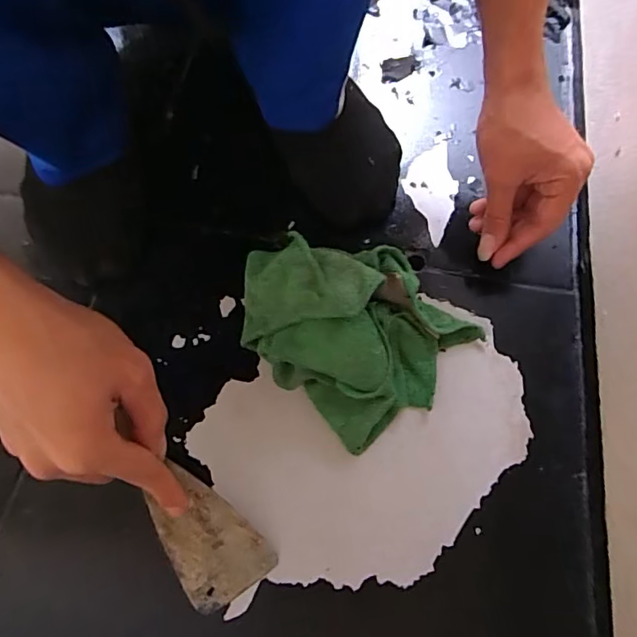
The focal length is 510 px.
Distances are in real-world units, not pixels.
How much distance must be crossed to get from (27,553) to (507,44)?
0.496 m

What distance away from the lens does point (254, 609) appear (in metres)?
0.348

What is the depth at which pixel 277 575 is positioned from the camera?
13.90 inches

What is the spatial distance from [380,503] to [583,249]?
0.273m

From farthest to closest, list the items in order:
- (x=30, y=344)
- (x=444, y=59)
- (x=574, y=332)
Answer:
(x=444, y=59) > (x=574, y=332) > (x=30, y=344)

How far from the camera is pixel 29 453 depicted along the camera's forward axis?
0.859 ft

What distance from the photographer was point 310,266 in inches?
14.61

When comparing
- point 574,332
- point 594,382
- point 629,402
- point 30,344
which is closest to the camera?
point 30,344

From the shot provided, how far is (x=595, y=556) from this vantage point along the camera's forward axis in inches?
13.49

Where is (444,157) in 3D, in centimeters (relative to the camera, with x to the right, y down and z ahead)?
(12.1, -15.4, 48.5)

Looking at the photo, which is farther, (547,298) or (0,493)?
(547,298)

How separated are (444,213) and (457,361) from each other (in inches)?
5.58

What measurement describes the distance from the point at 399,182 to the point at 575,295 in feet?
0.605

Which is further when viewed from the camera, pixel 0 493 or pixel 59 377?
pixel 0 493

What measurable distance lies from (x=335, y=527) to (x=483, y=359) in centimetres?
17.2

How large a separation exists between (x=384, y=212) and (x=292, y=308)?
15.8cm

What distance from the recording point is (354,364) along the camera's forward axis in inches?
14.11

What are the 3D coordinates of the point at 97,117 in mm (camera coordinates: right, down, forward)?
(-168, -154, 397)

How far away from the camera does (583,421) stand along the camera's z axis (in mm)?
385

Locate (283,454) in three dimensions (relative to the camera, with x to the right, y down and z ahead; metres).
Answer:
(-0.026, 0.102, 0.388)

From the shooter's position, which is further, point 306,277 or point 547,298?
point 547,298

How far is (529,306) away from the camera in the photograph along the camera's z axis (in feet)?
1.467

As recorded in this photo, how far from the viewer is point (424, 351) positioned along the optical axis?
0.399m
